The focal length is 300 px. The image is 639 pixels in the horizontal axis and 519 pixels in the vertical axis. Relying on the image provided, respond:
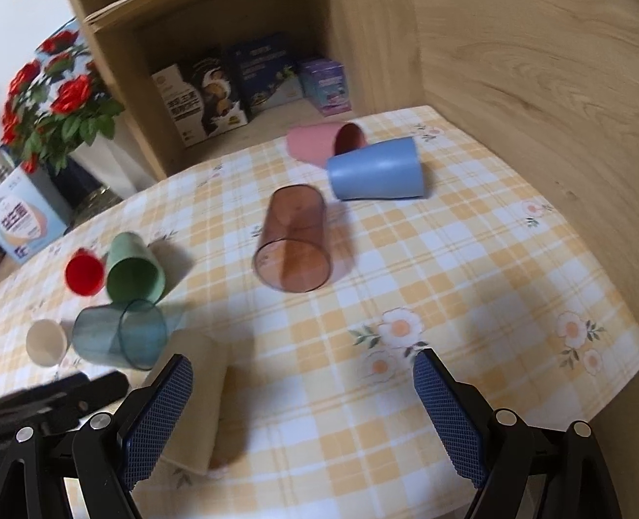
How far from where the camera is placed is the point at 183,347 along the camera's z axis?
0.208 meters

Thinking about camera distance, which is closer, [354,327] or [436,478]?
[436,478]

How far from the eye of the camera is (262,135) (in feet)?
2.028

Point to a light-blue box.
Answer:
(23, 220)

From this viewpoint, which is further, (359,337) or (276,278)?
(276,278)

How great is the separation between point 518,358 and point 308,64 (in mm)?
683

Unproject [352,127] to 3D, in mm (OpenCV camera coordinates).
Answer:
(46, -178, 381)

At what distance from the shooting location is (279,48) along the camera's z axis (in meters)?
0.631

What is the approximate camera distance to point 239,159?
507 mm

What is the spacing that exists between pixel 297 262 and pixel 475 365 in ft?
0.607

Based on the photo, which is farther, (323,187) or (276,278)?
(323,187)

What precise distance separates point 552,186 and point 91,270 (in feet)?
2.109

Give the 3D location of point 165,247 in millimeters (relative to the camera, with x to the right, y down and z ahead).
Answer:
(-213, -19, 382)

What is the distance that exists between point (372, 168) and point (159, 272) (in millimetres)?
267

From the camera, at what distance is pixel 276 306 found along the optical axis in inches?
11.10

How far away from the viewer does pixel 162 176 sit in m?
0.516

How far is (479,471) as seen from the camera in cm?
5.7

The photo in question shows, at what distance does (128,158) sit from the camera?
1.591ft

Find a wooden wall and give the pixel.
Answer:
(551,75)
